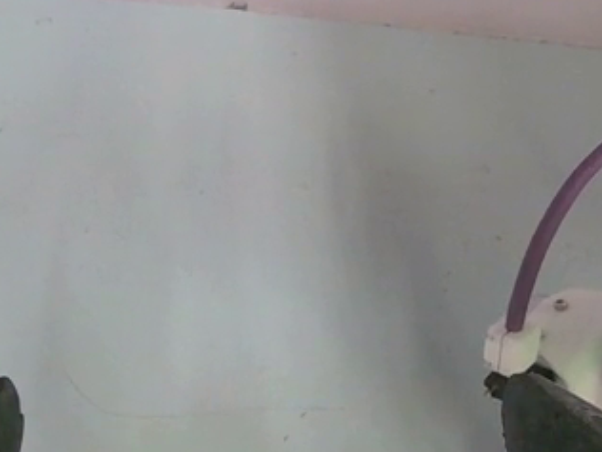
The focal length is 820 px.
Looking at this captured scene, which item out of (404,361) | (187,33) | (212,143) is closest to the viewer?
(404,361)

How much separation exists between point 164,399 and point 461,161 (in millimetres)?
312

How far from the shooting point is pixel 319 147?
626 mm

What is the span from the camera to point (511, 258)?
1.924 ft

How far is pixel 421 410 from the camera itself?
48.8 cm

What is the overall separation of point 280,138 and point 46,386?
0.267 m

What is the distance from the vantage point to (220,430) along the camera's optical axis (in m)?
0.454

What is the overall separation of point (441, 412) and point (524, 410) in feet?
1.200

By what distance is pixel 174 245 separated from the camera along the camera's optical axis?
0.538m

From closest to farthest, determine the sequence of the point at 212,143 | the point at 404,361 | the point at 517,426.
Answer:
the point at 517,426, the point at 404,361, the point at 212,143

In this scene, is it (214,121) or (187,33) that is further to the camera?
(187,33)

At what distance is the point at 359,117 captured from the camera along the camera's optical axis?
0.659 meters

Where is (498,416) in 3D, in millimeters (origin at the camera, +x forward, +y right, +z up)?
(495, 120, -117)

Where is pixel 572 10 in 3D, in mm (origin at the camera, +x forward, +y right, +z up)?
(769, 246, 194)

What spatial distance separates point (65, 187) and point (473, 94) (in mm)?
351

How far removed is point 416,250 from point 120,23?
31.4 centimetres

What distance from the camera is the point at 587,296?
0.344m

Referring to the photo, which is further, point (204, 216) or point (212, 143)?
point (212, 143)

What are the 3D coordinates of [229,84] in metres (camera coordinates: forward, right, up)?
(0.658, -0.057, 0.110)

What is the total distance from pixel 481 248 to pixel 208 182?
0.652ft

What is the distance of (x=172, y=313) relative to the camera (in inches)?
19.77

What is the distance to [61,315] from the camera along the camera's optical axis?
486 mm

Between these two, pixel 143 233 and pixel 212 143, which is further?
pixel 212 143
